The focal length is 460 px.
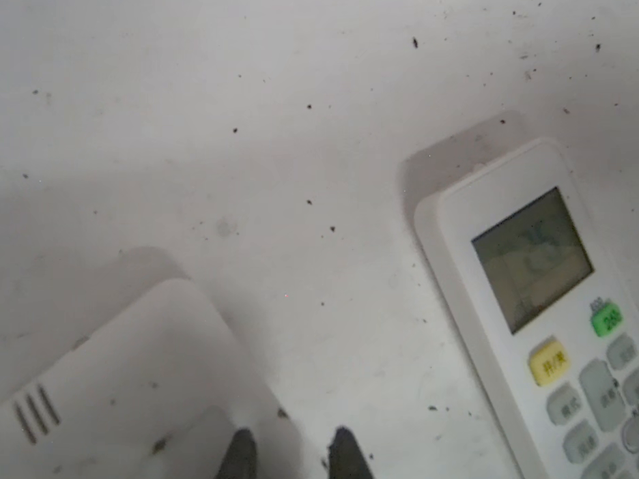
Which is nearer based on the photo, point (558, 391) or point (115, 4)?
point (115, 4)

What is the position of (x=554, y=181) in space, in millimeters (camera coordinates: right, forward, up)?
(71, 143, 17)

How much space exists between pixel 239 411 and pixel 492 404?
80mm

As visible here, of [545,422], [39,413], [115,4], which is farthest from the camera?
[545,422]

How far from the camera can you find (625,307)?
0.149 metres

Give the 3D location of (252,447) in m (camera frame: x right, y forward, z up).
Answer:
(-0.013, 0.091, -0.036)

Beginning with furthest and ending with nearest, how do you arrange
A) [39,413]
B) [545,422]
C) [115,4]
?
[545,422]
[115,4]
[39,413]

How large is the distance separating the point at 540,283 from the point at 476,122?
51 mm

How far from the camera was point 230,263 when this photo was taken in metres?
0.119

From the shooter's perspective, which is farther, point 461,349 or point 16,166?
point 461,349

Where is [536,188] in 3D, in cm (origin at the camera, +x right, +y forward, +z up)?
(6.4, 14.0, 1.5)

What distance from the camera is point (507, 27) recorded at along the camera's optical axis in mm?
162

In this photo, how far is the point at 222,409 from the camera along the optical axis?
0.347 ft

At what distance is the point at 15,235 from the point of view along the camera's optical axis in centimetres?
10.1

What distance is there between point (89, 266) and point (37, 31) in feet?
0.184

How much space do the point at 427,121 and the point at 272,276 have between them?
0.068 m

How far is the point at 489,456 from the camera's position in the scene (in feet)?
0.476

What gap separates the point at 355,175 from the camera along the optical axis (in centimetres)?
13.4

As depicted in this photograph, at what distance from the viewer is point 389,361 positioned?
135 millimetres

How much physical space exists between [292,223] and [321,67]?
45 millimetres

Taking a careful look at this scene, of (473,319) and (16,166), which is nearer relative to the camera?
(16,166)

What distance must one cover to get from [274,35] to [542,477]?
13.6 cm

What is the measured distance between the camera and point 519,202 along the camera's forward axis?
137mm
